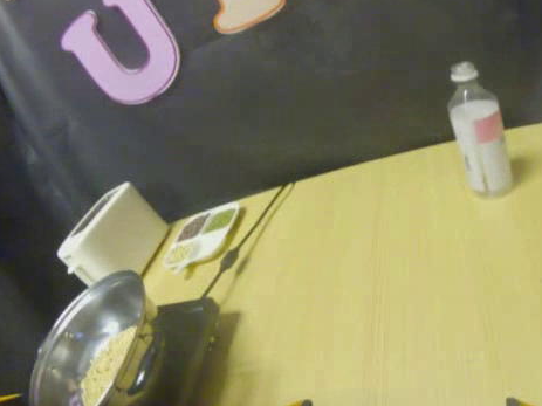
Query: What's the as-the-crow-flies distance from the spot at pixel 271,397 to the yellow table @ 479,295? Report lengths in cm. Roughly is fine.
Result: 26 cm
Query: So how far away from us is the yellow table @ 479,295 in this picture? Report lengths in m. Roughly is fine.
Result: 0.32 m
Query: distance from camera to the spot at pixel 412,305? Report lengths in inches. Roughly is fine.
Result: 14 in
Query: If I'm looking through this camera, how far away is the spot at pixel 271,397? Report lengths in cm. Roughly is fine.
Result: 36 cm
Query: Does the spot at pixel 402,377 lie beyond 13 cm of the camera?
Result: Yes
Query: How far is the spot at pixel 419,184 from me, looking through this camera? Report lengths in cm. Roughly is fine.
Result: 54 cm
